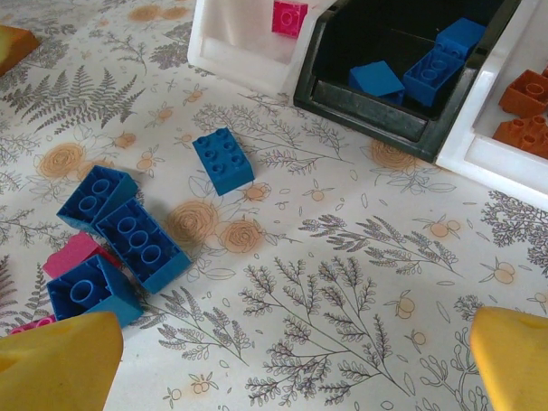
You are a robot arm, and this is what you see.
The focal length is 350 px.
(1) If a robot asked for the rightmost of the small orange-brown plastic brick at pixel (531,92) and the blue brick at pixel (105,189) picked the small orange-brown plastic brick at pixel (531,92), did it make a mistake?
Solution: no
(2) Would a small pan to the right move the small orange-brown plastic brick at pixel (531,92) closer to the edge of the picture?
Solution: no
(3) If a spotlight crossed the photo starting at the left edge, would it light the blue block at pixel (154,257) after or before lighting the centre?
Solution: before
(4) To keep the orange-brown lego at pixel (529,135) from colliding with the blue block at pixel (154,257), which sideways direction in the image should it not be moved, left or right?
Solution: left
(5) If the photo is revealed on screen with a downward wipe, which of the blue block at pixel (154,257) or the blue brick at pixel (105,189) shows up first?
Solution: the blue brick
